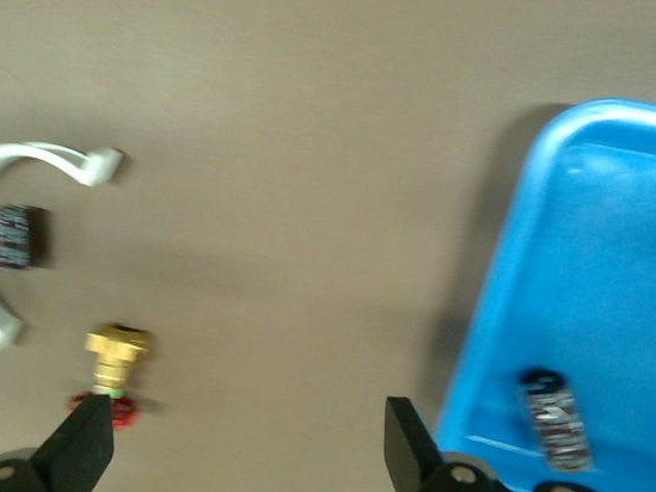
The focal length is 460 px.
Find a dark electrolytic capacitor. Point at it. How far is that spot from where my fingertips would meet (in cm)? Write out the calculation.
Where the fingertips would meet: at (248, 421), depth ≈ 16.4 cm
Dark electrolytic capacitor: at (556, 419), depth ≈ 29.4 cm
Forward = object depth - fingertip depth = 29.4 - 16.4 = 13.0 cm
Right of the fingertips ≈ 18.9 cm
Down from the fingertips ≈ 4.9 cm
Total distance = sqrt(forward^2 + right^2 + down^2) = sqrt(13.0^2 + 18.9^2 + 4.9^2) = 23.5 cm
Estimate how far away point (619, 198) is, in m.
0.280
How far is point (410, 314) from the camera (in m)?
0.323
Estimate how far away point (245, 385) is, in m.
0.360
